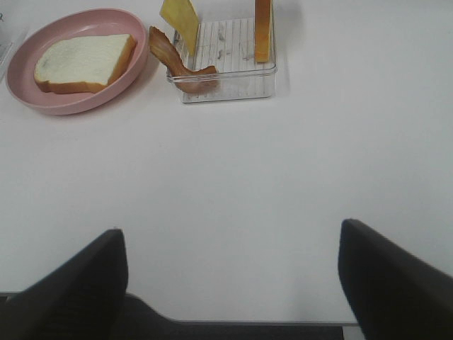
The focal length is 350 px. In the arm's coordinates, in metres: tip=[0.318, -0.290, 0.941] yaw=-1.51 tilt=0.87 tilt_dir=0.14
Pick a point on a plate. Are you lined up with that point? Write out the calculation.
Plate: at (78, 106)
Going straight down, the gripper lands at: (241, 311)
Offset right in the picture ~ -0.203 m
Offset up in the picture ~ 0.244 m
Picture right, in the arm's axes = (cos(yaw), sin(yaw)) = (cos(-1.51), sin(-1.51)) = (0.061, -0.998)
Picture up, in the arm's axes = (-sin(yaw), cos(yaw)) = (0.998, 0.061)
Move = offset right * picture right + offset up * picture up = -0.203 * (0.061, -0.998) + 0.244 * (0.998, 0.061) = (0.231, 0.217) m
Target = tip + move = (0.318, -0.290) + (0.231, 0.217) = (0.549, -0.073) m
Length of the move = sqrt(0.231**2 + 0.217**2) = 0.317 m
Lined up (within 0.02 m)? 0.317 >= 0.02, so no
